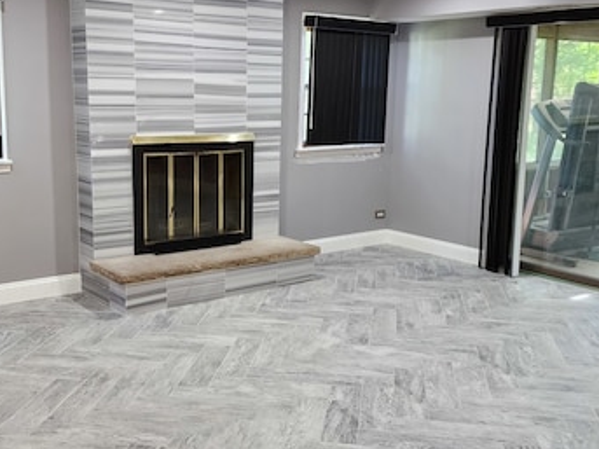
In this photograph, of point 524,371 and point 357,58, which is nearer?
point 524,371

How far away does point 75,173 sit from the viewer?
508cm

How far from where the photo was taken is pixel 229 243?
5.71 metres

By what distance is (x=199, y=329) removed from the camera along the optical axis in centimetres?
455

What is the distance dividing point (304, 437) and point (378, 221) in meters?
4.10

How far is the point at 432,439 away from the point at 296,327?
1.59 m

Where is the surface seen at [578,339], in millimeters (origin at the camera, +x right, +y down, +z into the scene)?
(1753, 726, 4575)

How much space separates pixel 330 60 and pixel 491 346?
3.14m

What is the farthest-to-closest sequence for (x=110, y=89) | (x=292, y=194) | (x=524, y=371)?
(x=292, y=194) → (x=110, y=89) → (x=524, y=371)

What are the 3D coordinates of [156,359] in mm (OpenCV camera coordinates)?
(-819, 767, 4034)

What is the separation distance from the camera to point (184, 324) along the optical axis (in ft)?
15.2

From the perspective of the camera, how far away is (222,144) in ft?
18.4

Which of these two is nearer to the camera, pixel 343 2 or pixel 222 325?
pixel 222 325

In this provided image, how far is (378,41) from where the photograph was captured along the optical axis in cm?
675

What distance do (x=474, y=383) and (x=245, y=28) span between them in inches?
128

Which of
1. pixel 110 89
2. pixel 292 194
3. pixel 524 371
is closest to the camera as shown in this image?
pixel 524 371

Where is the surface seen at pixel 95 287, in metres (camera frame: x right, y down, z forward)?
(-1.48, 0.45, 5.10)

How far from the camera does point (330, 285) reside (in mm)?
5664

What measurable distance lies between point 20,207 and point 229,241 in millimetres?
1635

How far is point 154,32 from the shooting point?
5099 mm

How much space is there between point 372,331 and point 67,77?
2.74 meters

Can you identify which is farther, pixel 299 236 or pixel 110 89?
pixel 299 236

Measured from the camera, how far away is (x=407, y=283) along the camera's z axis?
18.9 feet
